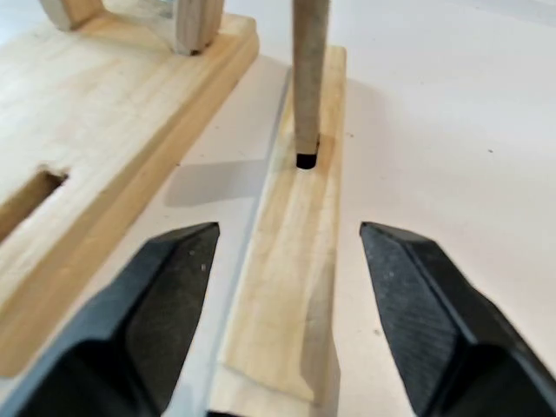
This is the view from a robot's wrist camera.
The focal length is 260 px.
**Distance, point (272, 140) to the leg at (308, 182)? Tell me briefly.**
About 2.3 inches apart.

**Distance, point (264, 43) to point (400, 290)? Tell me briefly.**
About 9.0 inches apart.

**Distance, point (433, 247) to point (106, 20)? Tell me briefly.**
About 9.4 inches apart.

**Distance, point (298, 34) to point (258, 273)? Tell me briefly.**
About 2.9 inches apart.

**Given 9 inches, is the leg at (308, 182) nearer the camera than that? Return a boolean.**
true

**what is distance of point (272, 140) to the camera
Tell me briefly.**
Approximately 6.4 inches.

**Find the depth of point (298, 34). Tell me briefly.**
3.1 inches or so.

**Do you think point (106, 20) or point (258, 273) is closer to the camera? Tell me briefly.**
Point (258, 273), by the look of it.

